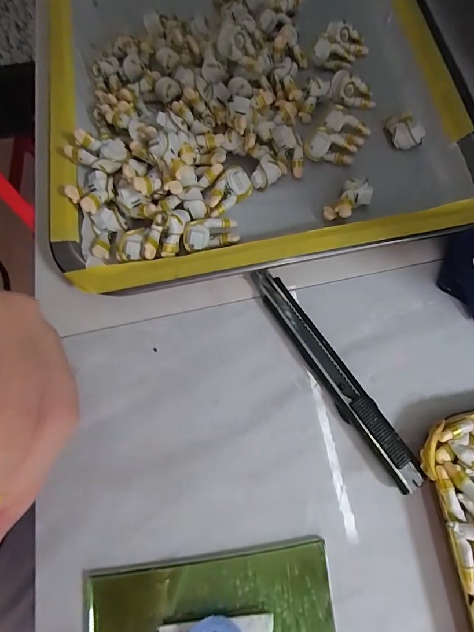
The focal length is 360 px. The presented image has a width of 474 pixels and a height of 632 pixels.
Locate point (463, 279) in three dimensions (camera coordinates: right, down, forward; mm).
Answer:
(130, -21, 190)

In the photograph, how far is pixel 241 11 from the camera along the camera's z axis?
0.802 feet

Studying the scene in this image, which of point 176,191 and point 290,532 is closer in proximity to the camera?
point 290,532

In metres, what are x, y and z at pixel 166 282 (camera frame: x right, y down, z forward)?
(-0.036, -0.019, 0.191)

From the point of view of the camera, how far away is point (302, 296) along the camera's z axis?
200mm

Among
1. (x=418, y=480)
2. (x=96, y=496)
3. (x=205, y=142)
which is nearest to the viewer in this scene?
(x=418, y=480)

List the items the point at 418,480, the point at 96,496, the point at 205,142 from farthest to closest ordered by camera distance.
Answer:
the point at 205,142, the point at 96,496, the point at 418,480

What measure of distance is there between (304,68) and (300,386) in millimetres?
224

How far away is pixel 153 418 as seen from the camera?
0.193m

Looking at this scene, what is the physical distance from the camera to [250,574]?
166mm

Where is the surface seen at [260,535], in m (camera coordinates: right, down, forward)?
(0.012, 0.102, 0.175)

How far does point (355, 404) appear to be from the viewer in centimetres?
17.4

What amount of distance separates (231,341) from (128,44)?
0.699 ft

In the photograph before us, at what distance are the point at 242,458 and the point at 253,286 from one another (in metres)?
0.091

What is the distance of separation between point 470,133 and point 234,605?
278mm

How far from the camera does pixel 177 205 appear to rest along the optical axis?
20.6 centimetres

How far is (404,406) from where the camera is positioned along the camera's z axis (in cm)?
18.2

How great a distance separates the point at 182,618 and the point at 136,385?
103 mm

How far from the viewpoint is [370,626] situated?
6.35 inches

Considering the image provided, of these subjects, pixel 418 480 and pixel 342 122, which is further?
pixel 342 122

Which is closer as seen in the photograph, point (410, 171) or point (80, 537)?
point (80, 537)

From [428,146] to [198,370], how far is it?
0.201 m

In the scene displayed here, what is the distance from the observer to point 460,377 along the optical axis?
7.15 inches
